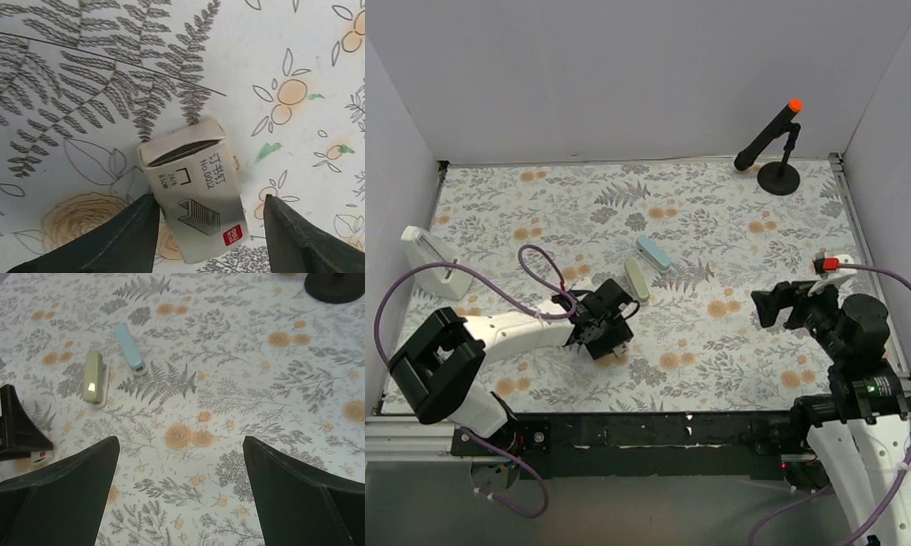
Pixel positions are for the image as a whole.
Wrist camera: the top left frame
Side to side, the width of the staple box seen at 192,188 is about 3.1 cm.
